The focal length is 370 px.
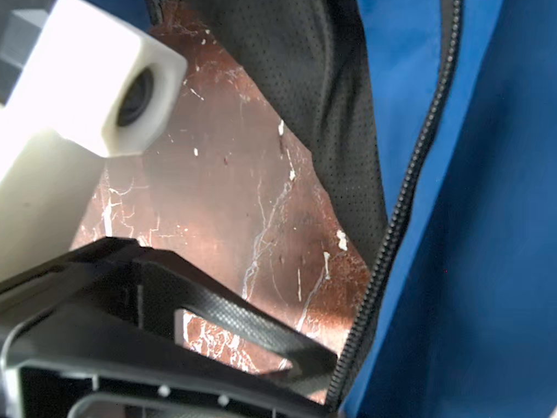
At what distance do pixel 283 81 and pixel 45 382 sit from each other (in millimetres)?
119

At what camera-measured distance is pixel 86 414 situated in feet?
0.333

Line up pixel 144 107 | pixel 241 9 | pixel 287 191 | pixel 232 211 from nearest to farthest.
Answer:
pixel 144 107
pixel 241 9
pixel 287 191
pixel 232 211

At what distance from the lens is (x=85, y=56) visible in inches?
4.37

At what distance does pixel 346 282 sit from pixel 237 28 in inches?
4.37

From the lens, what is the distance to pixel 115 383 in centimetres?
10.3

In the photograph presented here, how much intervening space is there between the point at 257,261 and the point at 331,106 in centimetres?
9.8

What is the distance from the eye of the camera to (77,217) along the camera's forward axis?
0.489 ft

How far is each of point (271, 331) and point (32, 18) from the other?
0.110 metres

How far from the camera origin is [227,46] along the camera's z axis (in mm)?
174

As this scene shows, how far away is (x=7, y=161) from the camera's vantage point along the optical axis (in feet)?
0.383

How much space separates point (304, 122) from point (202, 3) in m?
0.065

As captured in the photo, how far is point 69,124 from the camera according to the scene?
114mm

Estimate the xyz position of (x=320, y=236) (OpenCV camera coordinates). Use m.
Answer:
(0.021, 0.013, 0.174)

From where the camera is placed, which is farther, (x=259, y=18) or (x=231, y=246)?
(x=231, y=246)

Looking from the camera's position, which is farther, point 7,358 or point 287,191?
point 287,191

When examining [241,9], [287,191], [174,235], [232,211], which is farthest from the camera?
[174,235]

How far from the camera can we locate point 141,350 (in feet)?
0.348

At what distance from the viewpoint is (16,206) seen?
0.125m

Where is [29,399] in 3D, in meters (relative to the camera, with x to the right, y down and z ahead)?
(-0.057, 0.042, 0.098)

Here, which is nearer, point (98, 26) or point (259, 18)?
point (98, 26)

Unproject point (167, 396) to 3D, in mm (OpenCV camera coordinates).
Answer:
(-28, 47, 103)

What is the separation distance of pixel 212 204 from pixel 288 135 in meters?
0.074
